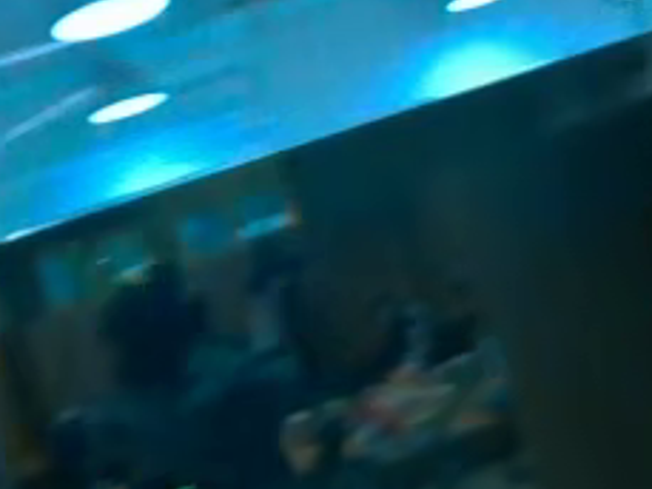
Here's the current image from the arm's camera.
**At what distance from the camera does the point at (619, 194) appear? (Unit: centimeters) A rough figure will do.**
87 centimeters.

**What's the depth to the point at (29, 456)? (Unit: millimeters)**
809 millimeters.

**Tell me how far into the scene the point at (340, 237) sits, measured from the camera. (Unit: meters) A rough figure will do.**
0.85 meters.

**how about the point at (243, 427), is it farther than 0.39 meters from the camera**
Yes.

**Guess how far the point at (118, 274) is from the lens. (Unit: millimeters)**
825 millimeters.

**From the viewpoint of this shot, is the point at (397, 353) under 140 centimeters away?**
Yes.

